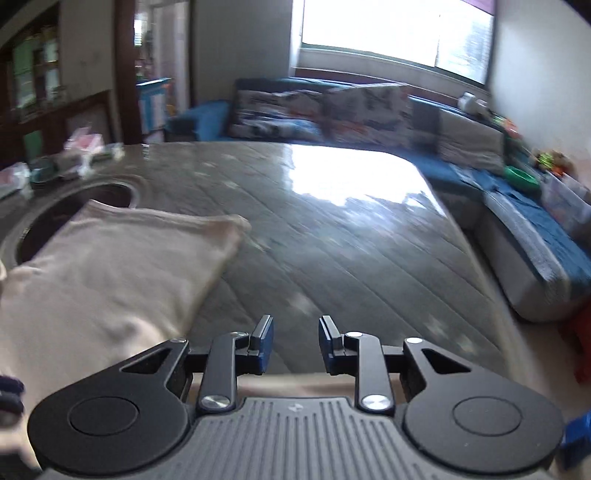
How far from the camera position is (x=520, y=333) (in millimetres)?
963

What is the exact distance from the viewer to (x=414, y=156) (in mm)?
1601

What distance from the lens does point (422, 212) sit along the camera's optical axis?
37.9 cm

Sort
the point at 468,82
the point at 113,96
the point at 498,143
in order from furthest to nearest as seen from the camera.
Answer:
the point at 468,82, the point at 113,96, the point at 498,143

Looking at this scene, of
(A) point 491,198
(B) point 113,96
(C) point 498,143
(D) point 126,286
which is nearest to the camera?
(D) point 126,286

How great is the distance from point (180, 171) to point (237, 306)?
329mm

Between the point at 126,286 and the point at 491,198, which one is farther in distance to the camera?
the point at 491,198

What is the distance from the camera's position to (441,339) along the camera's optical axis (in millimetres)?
211

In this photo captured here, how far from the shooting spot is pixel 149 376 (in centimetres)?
6.0

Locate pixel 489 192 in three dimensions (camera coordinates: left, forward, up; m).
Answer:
(-1.158, 1.304, 0.379)

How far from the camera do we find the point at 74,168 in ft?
1.462

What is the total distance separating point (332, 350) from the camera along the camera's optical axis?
98mm

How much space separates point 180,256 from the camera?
267 mm

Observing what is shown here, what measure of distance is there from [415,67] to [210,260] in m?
2.822

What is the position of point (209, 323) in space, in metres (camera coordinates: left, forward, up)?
(0.072, 0.216, -0.056)

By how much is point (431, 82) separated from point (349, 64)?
33.41 inches

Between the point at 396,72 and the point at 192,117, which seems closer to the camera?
the point at 192,117

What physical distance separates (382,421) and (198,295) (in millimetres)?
210

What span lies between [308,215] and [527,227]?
135.0 cm

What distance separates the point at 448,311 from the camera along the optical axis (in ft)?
0.772

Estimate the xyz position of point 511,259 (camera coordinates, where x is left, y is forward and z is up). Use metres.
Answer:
(-1.118, 1.102, -0.015)

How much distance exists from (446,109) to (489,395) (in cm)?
227.0

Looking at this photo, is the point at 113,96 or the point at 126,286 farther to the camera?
the point at 113,96
